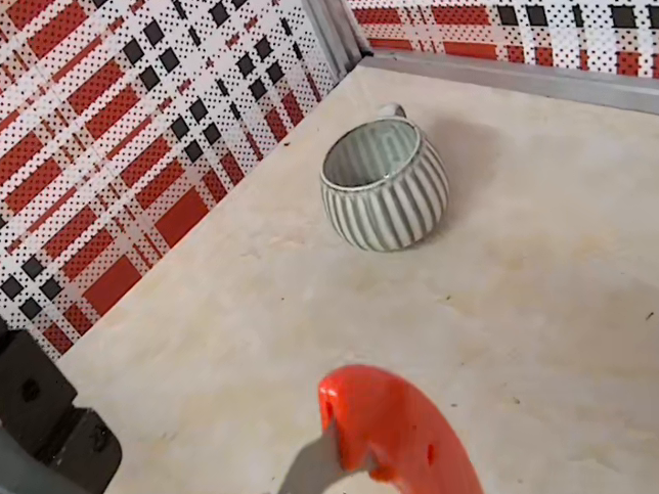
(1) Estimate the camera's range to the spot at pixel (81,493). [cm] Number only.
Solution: 12.0
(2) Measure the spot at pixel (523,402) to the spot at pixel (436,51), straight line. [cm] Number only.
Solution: 45.8
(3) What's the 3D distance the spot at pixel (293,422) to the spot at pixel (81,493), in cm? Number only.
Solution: 41.8
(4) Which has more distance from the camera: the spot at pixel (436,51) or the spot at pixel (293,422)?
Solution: spot at pixel (436,51)
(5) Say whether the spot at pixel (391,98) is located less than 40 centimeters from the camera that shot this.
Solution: Nope.
